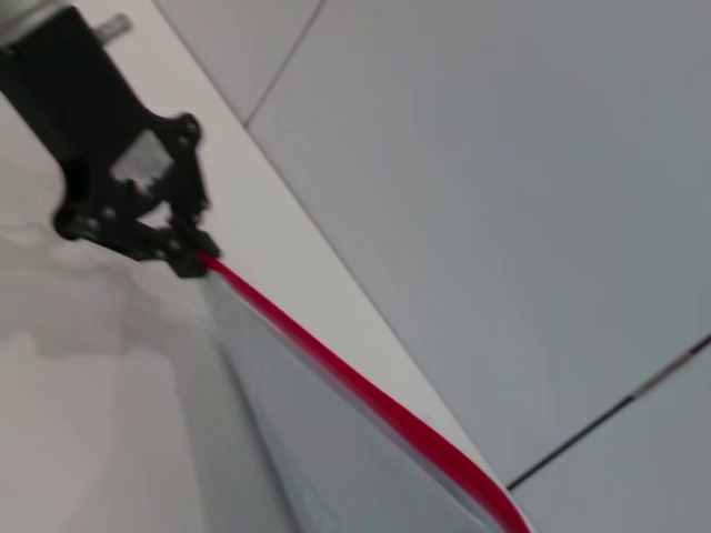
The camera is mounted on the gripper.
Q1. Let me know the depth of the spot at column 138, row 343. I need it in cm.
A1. 41.5

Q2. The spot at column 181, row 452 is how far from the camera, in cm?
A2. 38.0

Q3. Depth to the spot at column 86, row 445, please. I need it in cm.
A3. 34.8

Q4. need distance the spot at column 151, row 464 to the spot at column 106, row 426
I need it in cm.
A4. 3.2

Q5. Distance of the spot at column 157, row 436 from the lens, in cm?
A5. 37.7

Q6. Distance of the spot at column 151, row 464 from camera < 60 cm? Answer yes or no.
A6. yes

